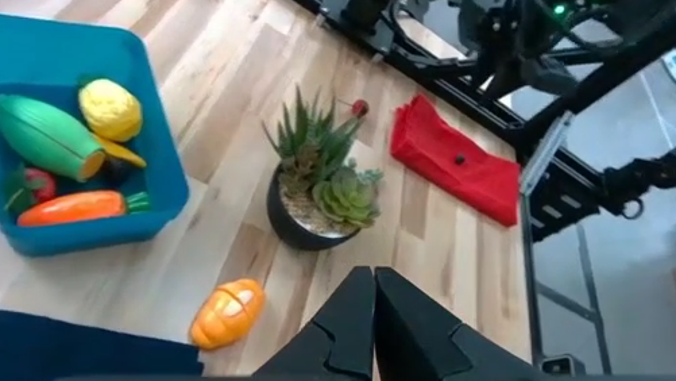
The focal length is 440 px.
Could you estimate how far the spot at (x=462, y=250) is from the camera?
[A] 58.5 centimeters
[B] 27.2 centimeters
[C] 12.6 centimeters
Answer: A
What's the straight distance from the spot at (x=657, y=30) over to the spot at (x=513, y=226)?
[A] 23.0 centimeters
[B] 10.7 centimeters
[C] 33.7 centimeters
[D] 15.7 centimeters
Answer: C
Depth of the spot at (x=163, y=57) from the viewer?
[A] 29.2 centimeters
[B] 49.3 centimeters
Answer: B
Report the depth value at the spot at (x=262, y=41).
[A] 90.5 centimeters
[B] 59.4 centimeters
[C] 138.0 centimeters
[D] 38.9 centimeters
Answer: B
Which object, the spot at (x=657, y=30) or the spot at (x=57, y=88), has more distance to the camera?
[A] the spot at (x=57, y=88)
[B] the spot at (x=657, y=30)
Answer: B
